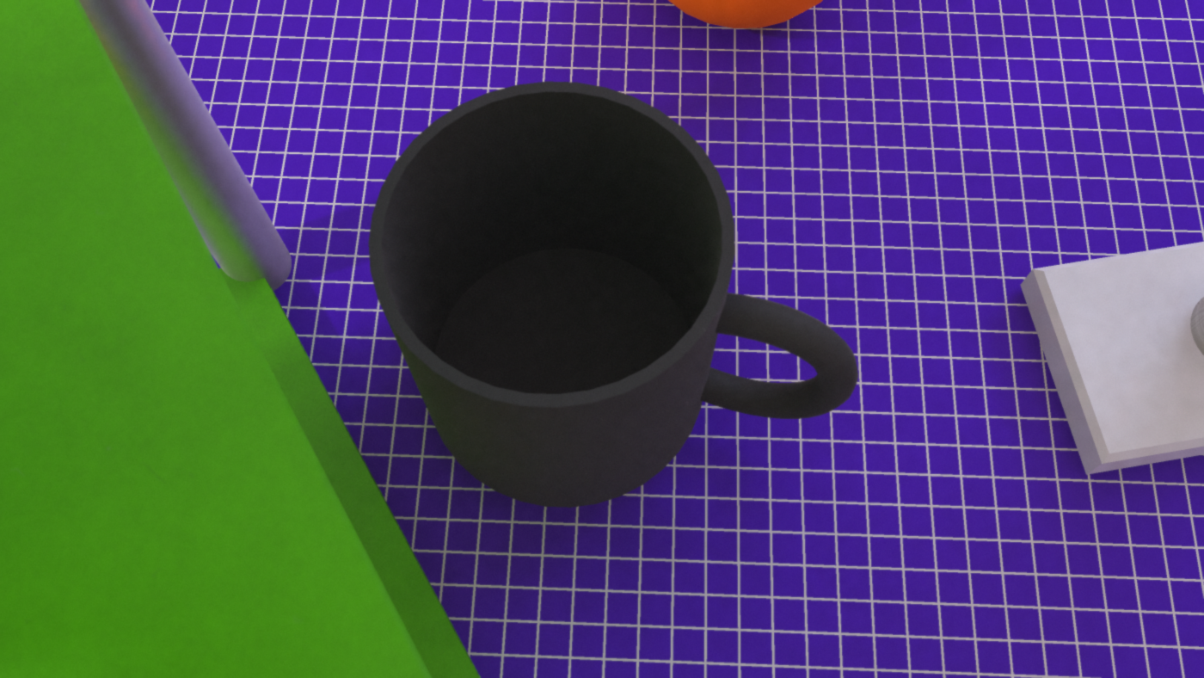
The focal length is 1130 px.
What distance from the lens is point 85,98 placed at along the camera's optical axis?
0.185m

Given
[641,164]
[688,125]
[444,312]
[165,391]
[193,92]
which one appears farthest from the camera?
[688,125]

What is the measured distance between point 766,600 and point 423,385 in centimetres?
11.5

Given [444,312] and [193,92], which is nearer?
[193,92]

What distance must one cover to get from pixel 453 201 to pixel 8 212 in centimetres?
13.5

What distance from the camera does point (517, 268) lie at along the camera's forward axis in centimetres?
34.7

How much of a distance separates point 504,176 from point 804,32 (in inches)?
5.50

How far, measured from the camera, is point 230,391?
16.5 centimetres

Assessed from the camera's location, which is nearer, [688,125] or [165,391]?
[165,391]

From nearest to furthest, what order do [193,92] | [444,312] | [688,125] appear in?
1. [193,92]
2. [444,312]
3. [688,125]

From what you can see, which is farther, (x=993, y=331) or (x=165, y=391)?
(x=993, y=331)

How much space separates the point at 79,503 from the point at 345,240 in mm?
205

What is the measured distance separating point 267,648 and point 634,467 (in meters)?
0.162

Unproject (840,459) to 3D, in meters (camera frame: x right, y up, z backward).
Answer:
(0.069, -0.035, -0.327)

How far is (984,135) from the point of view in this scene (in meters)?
0.370

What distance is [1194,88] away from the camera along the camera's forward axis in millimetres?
377

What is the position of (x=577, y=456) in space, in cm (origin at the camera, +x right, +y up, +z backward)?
(-0.6, -2.9, -27.8)

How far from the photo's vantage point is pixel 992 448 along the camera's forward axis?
1.078 ft

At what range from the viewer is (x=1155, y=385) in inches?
12.59

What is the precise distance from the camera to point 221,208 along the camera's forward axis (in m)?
0.302

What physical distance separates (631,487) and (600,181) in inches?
3.40

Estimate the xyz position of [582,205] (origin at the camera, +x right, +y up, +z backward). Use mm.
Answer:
(-6, 38, -324)

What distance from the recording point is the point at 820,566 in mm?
316
